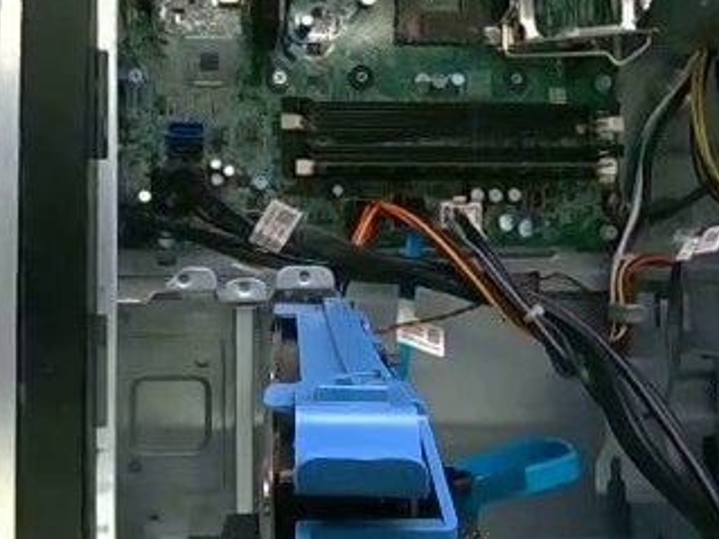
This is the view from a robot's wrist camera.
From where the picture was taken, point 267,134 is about 40.9 cm away.
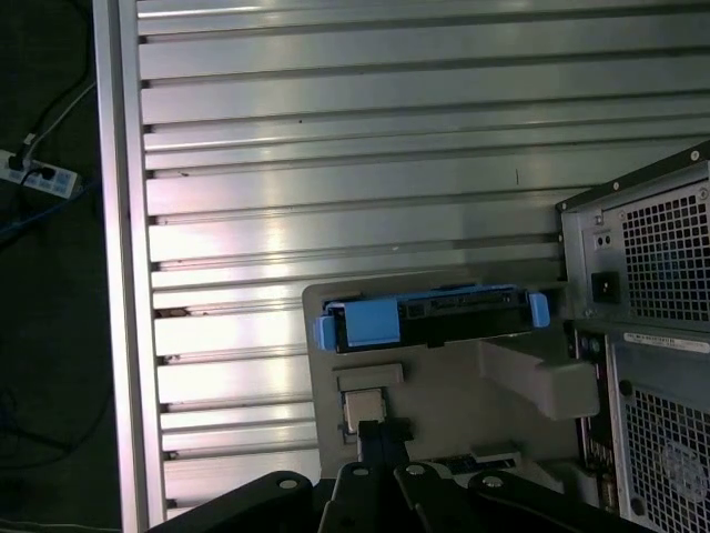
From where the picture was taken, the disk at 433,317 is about 22.3 cm away.
